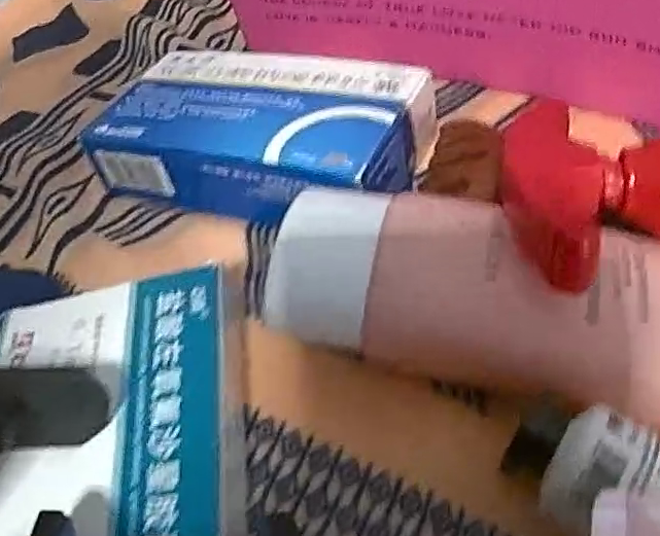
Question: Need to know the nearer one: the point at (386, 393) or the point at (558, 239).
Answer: point at (558, 239)

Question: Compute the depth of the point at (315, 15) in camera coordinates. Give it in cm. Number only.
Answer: 24.2

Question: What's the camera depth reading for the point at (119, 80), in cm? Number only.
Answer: 28.3

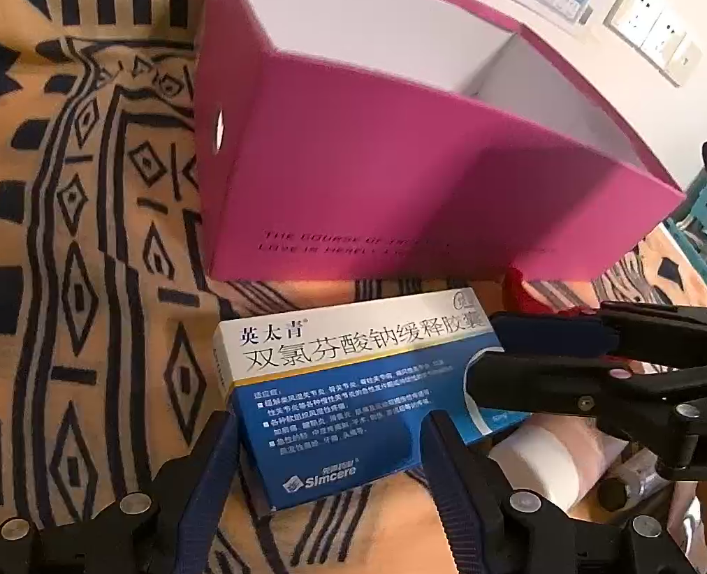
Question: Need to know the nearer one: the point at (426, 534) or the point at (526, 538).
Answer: point at (526, 538)

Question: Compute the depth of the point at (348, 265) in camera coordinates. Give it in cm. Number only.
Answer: 19.5

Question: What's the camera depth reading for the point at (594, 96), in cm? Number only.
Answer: 29.2

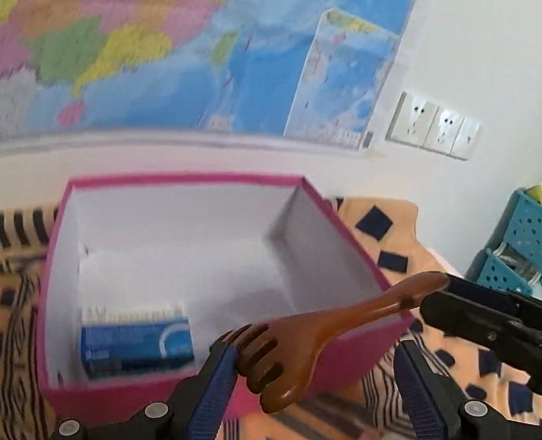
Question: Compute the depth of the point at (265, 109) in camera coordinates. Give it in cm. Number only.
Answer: 39.3

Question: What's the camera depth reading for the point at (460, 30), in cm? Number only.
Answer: 39.5

